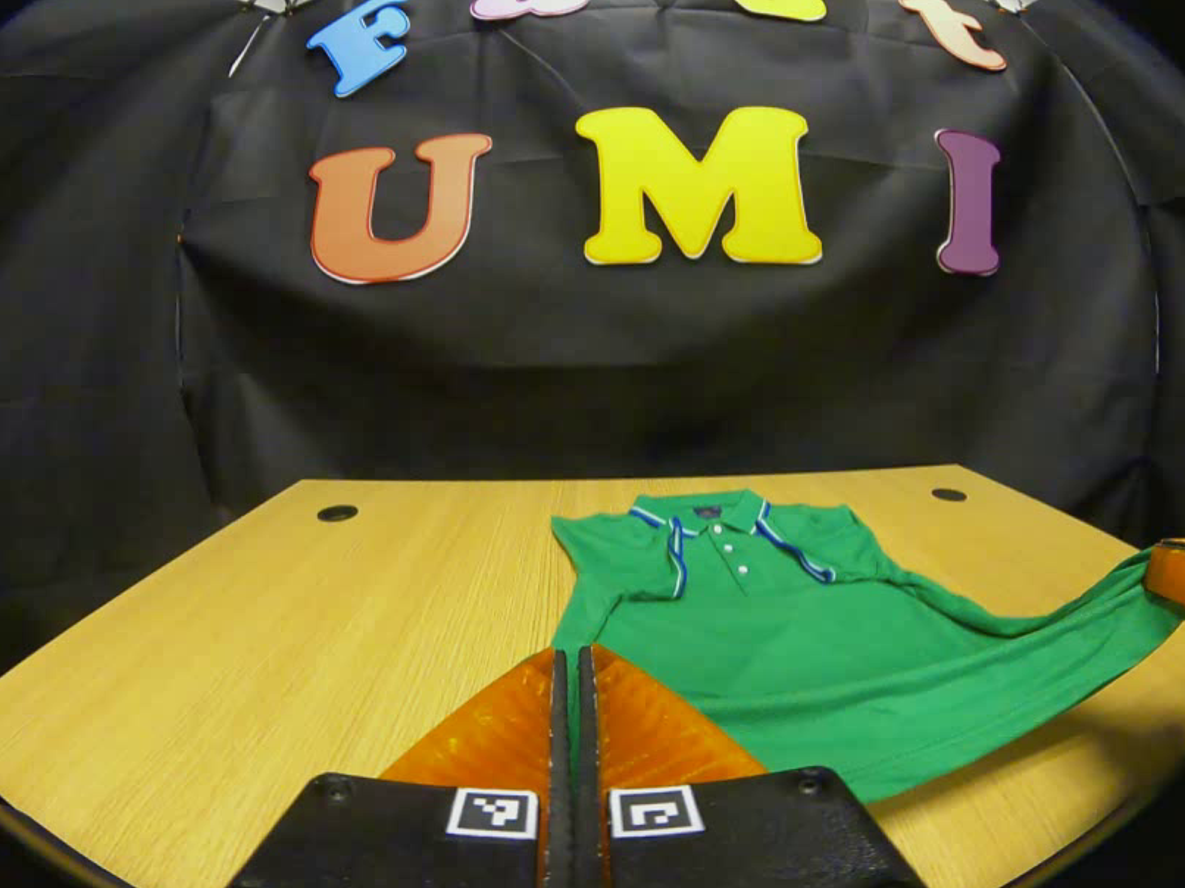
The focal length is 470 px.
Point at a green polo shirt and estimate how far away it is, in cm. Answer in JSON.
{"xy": [853, 668], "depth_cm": 23.1}
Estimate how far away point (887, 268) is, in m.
0.53
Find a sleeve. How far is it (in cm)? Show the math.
Pixel: (625, 565)
Endpoints: (575, 583), (677, 583)
Size in pixels = 677 - 575 = 102 px
True size: about 8.4 cm
Depth = focal length * true size / size in pixels = 470 * 8.4 / 102 = 38.7 cm
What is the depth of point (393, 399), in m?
0.71
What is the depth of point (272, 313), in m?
0.65
